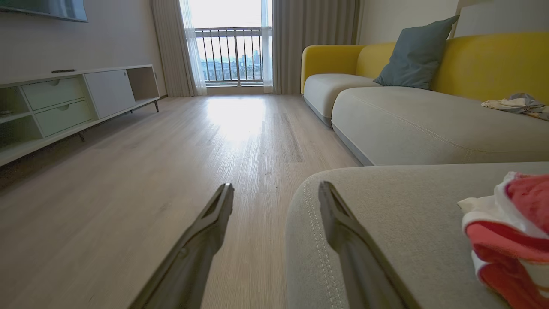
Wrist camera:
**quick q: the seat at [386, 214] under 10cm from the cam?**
no

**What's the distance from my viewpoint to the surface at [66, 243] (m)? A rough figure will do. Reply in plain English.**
The camera sees the surface at [66, 243] at a depth of 0.70m.

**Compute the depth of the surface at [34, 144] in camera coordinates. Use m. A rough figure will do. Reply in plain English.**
Seen from the camera, the surface at [34, 144] lies at a depth of 1.06m.

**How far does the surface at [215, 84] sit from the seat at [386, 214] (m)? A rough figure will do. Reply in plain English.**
The distance of the seat at [386, 214] from the surface at [215, 84] is about 3.45m.

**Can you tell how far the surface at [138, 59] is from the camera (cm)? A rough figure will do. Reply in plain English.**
From the viewpoint of this photo, the surface at [138, 59] is 249cm away.

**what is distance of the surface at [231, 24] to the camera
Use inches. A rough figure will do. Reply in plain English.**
From where the picture was taken, the surface at [231, 24] is about 120in away.

